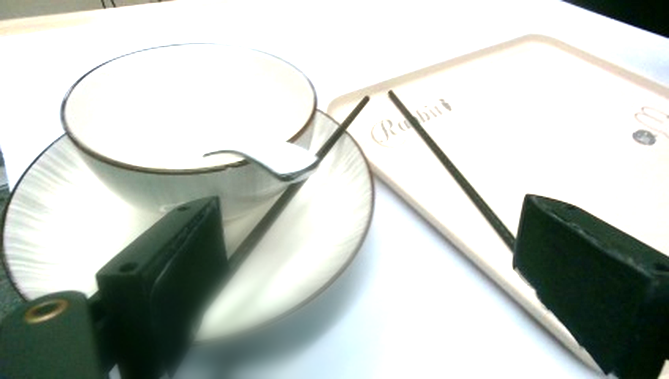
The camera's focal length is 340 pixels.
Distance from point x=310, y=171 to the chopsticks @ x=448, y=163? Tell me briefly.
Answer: Best guess: 16.9 cm.
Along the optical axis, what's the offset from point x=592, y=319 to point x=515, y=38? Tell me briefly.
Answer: By about 35.5 cm.
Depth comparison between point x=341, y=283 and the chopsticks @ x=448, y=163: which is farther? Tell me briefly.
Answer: Probably the chopsticks @ x=448, y=163.
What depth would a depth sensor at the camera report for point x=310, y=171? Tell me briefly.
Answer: That's 11.7 cm.
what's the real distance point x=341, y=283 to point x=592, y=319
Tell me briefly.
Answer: Looks like 13.0 cm.
